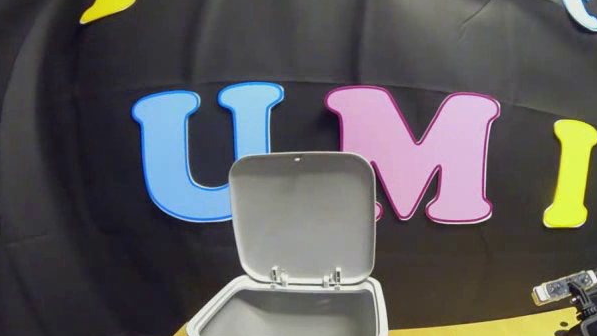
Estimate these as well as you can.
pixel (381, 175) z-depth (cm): 61.2
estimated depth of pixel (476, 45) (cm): 57.6
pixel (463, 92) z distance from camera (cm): 58.5
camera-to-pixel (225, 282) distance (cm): 67.8
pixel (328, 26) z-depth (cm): 60.0
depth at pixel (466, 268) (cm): 62.7
